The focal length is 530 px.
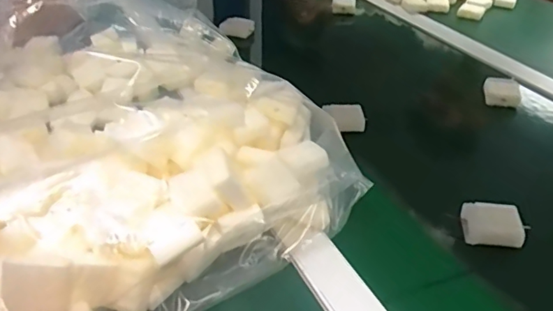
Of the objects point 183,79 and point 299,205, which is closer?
point 299,205

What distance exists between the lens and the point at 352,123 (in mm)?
606

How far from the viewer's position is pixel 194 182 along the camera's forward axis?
0.41 meters

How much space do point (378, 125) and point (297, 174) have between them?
915mm

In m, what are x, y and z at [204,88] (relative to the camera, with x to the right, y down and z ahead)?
(-0.083, -0.078, 0.613)

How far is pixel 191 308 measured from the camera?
40.1cm

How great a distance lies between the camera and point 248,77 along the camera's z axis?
0.64m

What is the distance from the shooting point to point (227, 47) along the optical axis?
76.7cm

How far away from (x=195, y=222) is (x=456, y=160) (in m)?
1.07

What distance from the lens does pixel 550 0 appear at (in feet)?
3.79

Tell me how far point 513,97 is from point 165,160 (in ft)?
1.45

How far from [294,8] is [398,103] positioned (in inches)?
25.77

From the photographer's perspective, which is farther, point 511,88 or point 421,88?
point 421,88

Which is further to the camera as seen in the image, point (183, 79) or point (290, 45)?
point (290, 45)

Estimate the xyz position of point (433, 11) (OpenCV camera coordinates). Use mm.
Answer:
(280, -258, 940)

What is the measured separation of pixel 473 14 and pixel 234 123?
632 mm

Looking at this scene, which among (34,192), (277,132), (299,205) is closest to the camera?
(34,192)

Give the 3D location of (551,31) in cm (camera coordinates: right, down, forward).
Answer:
(64.7, -29.2, 124.1)

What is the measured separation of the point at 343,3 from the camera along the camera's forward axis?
3.102 feet

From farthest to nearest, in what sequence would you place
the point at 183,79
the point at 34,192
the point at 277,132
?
the point at 183,79 > the point at 277,132 > the point at 34,192

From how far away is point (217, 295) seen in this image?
412mm

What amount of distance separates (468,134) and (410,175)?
0.578ft

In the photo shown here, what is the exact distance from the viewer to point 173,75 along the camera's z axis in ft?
2.14
